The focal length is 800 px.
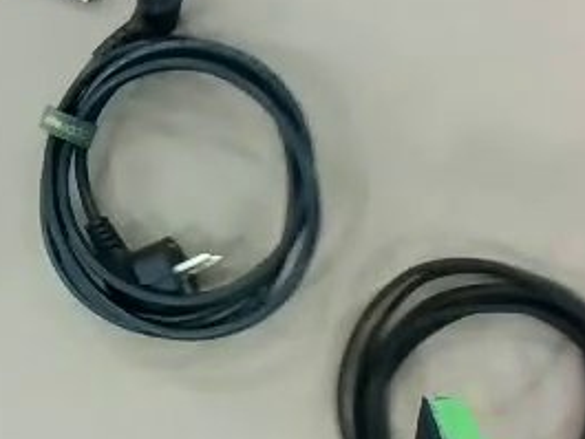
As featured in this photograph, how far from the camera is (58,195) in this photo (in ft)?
1.247

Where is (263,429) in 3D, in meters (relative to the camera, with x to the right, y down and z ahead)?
(-0.012, 0.102, 0.381)

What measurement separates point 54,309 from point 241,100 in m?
0.146

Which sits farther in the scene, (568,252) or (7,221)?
(7,221)

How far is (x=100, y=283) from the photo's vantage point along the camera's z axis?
1.208 feet

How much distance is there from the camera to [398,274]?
0.377 metres

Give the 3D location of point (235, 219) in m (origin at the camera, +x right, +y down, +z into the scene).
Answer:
(-0.028, 0.000, 0.391)

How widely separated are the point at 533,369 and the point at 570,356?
0.019 metres

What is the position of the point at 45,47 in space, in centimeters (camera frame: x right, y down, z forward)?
(-13.3, -9.5, 41.4)

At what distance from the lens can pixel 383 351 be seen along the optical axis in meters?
0.363

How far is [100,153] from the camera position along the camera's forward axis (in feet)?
1.326

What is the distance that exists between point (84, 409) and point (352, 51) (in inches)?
8.93

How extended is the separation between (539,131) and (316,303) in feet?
0.447

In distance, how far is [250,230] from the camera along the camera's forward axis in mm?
390

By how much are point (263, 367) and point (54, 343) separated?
4.40 inches

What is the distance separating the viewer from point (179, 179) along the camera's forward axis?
39.7 cm

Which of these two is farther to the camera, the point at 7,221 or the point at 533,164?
the point at 7,221

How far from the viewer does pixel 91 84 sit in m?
0.379

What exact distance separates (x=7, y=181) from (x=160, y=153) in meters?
0.088

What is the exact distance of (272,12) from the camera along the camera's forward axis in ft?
1.301
